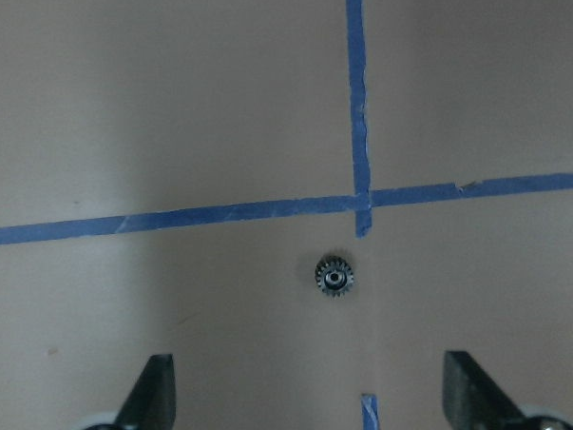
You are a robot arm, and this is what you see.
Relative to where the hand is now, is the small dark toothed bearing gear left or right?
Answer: Right, that's it.
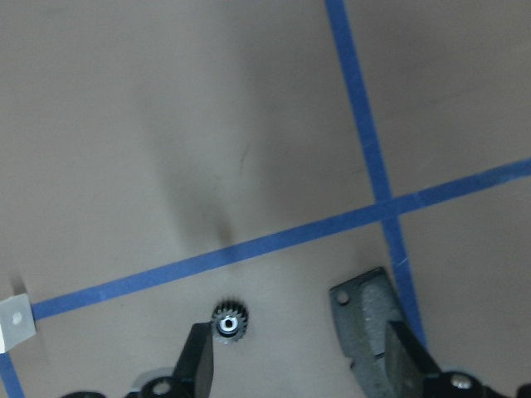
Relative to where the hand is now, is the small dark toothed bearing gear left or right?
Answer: Left, that's it.
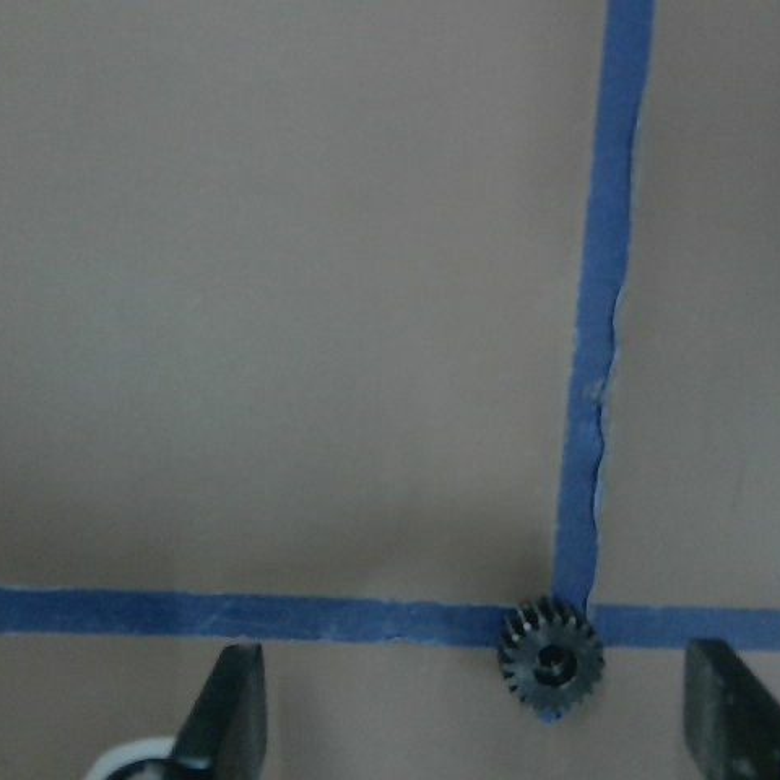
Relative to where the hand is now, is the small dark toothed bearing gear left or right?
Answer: Right, that's it.
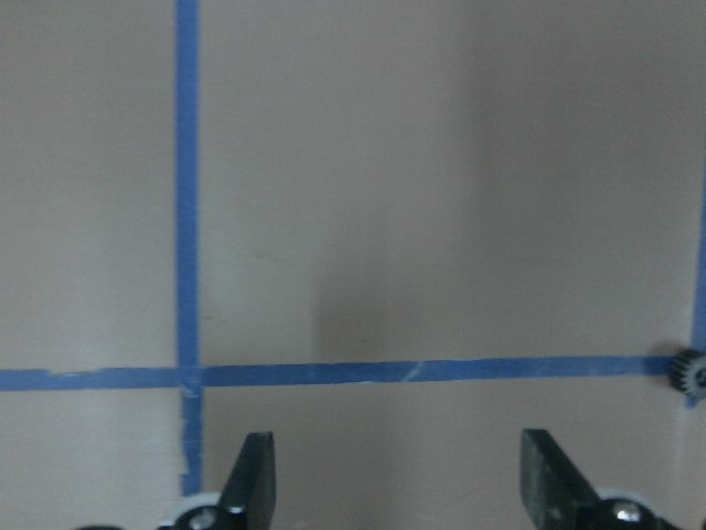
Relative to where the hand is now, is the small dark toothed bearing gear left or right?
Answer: Right, that's it.
